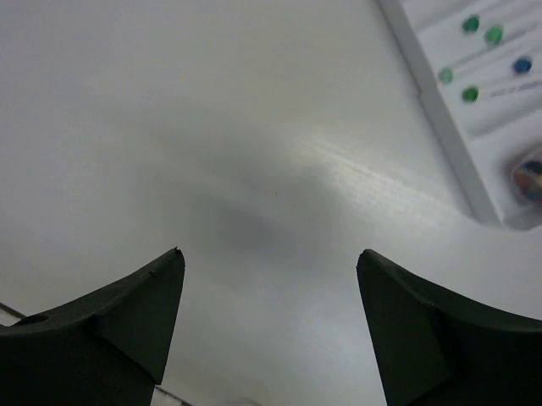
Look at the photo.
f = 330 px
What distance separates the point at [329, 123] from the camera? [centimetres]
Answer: 30.0 centimetres
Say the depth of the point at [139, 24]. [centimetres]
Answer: 30.9 centimetres
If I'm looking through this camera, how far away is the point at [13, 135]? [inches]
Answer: 13.1 inches
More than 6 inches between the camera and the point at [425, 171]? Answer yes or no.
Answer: Yes
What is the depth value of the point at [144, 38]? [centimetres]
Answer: 31.0 centimetres
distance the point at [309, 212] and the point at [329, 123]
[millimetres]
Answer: 83 millimetres
